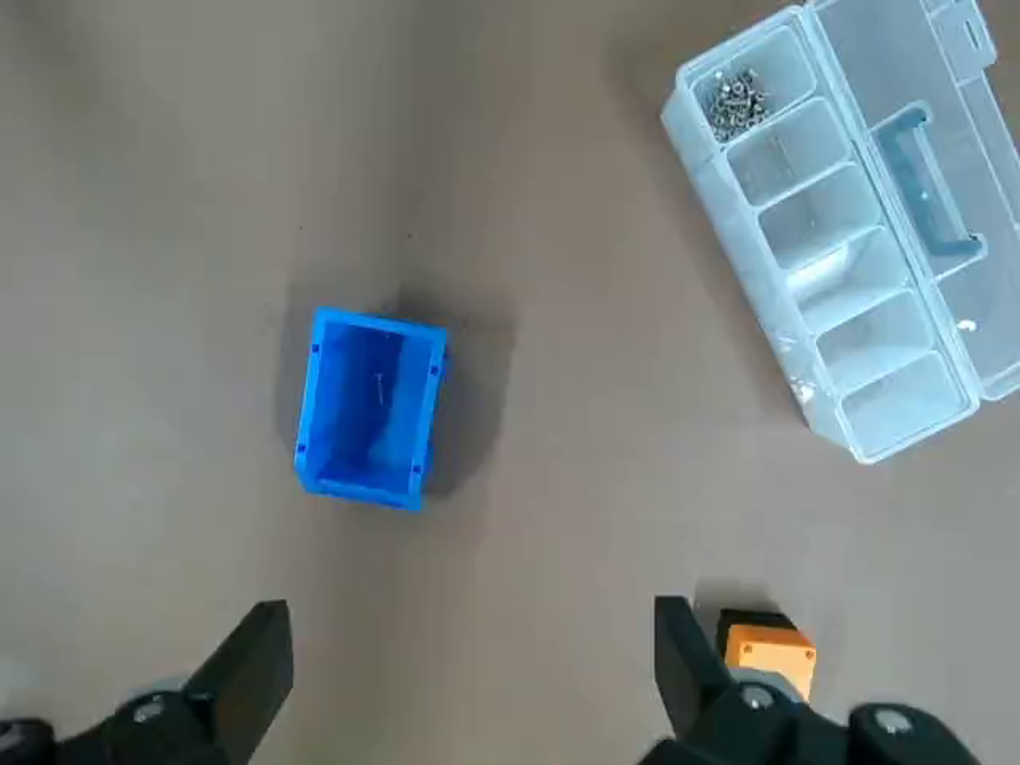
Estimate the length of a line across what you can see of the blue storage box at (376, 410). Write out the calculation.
Actual size ~ 11.2 cm
Edge pixels: (303, 399), (433, 419)
Size in the image = sqrt((433 - 303)**2 + (419 - 399)**2) = 132 px
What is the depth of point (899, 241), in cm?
48.9
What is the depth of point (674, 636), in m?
0.119
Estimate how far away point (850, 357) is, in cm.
57.4
